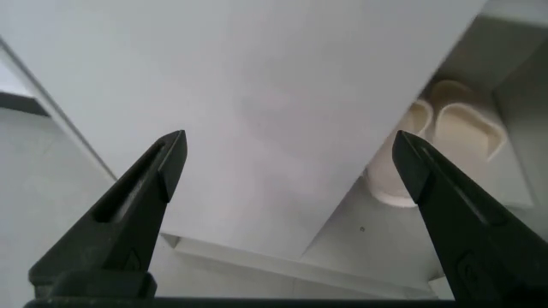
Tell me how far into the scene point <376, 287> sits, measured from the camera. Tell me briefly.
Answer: Approximately 47.7 cm.
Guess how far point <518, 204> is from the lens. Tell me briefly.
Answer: Roughly 34.0 cm from the viewpoint.
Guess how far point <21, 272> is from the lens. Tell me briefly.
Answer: Somewhere near 59.3 cm.
